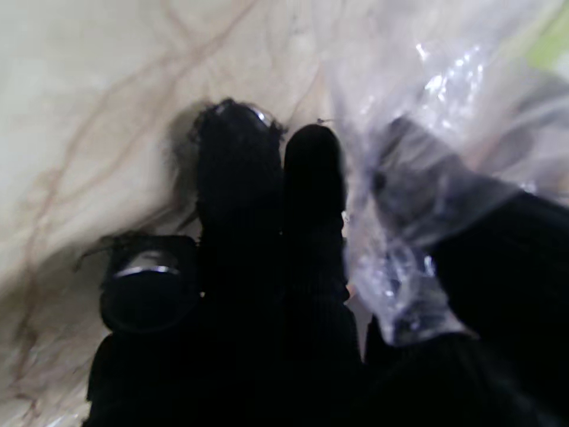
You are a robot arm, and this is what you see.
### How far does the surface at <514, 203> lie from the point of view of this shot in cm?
6.1 centimeters

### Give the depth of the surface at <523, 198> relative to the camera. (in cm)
6.1 centimeters

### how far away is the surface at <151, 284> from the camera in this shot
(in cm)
7.4 centimeters

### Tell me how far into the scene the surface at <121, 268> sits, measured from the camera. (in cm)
7.4 centimeters

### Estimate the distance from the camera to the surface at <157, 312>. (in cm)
7.5 centimeters

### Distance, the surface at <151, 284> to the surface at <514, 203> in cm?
7.8 centimeters

